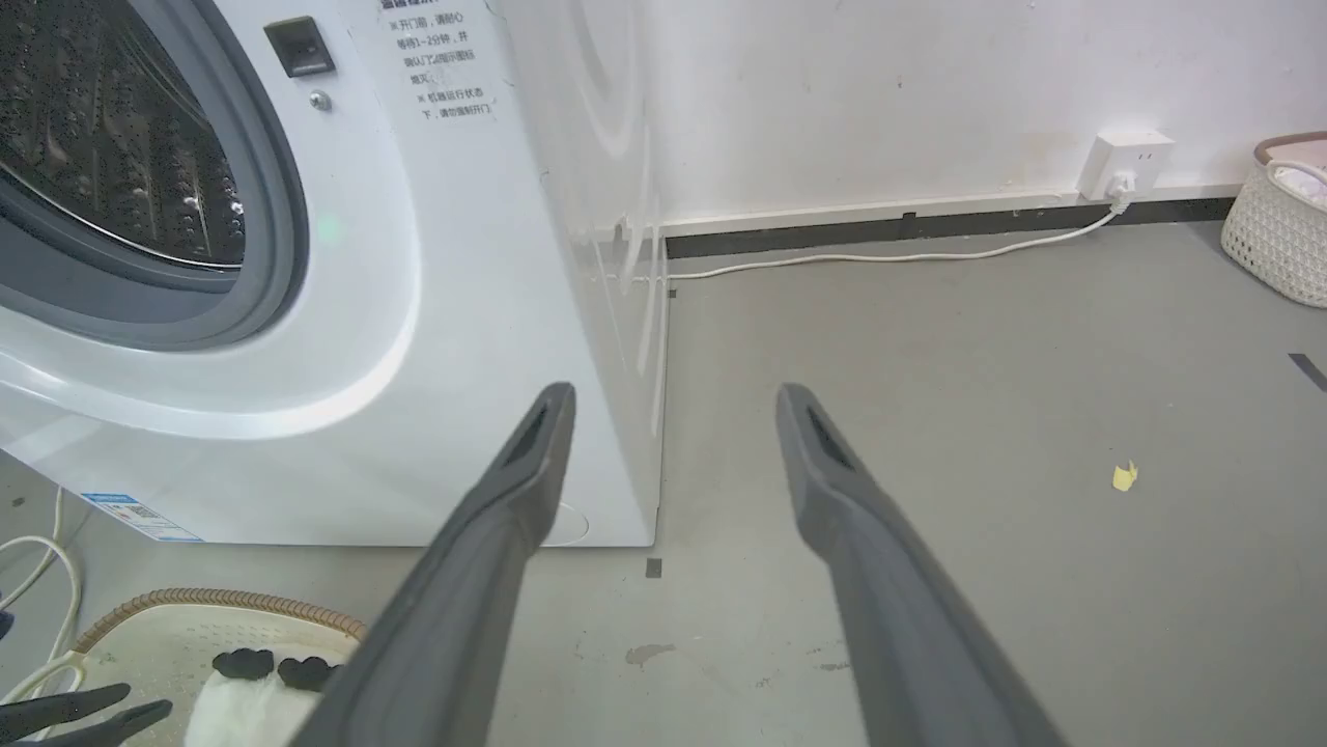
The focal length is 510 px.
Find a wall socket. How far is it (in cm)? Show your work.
Position in the image: (1125, 160)
Opposite edges: (1085, 166), (1166, 163)
Span in pixels = √((1166 − 1085)² + (166 − 163)²) = 81 px
Physical span ≈ 10.8 cm
Depth = focal length × physical span ÷ span in pixels = 510 × 10.8 ÷ 81 = 68.0 cm
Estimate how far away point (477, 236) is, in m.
0.252
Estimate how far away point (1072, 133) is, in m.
0.696
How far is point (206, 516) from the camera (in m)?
0.518
